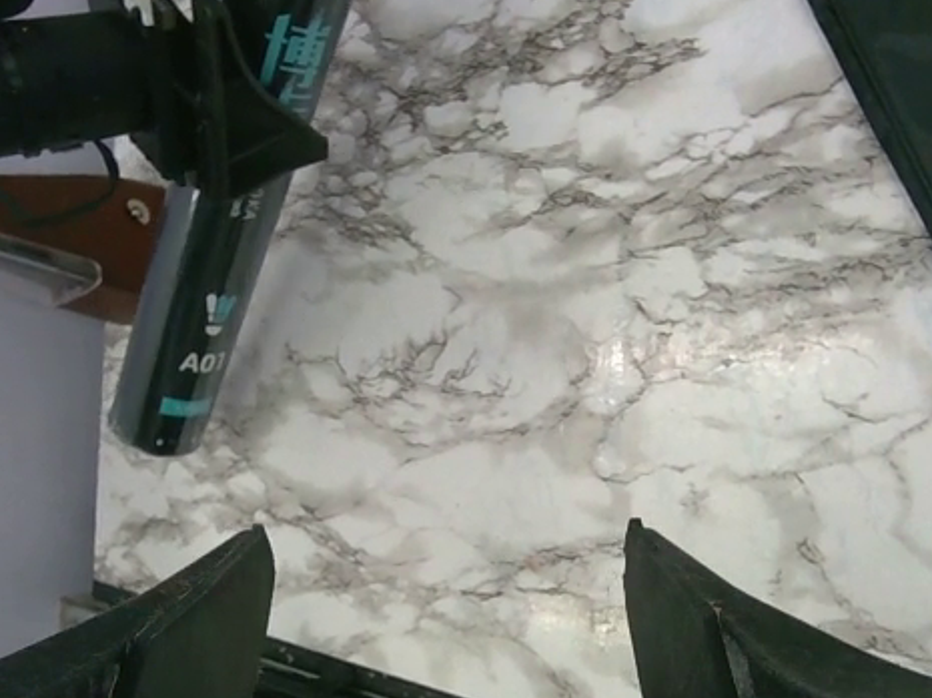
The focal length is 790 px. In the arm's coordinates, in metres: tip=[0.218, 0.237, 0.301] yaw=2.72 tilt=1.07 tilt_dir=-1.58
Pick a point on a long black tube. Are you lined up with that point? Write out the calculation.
Long black tube: at (287, 11)
Where the gripper would land if lowered straight down: (808, 514)
Error right in the image ≈ -0.216 m
Error up in the image ≈ 0.264 m
Image right, in the arm's axes = (cos(yaw), sin(yaw)) = (cos(2.72), sin(2.72)) = (-0.912, 0.409)
Image up, in the arm's axes = (-sin(yaw), cos(yaw)) = (-0.409, -0.912)
Move = error right × image right + error up × image up = -0.216 × (-0.912, 0.409) + 0.264 × (-0.409, -0.912) = (0.089, -0.329) m
Target = tip + move = (0.218, 0.237) + (0.089, -0.329) = (0.307, -0.092) m
Length of the move = √(0.089² + (-0.329)²) = 0.341 m
Lined up (within 0.02 m)? 0.341 ≥ 0.02, so no
